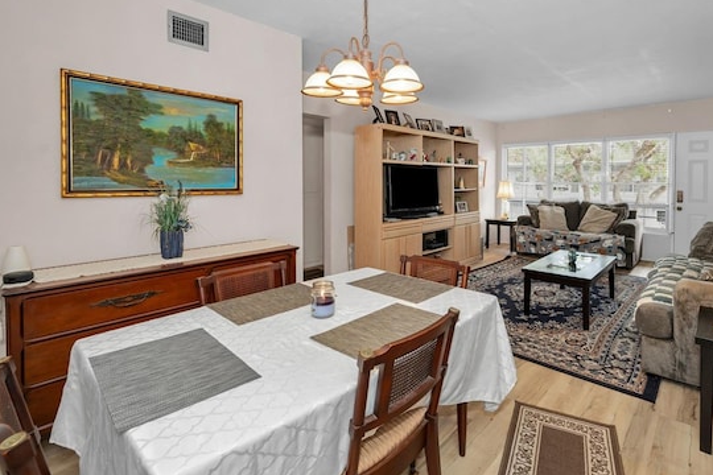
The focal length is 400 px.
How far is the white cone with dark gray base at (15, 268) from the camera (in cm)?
195.0
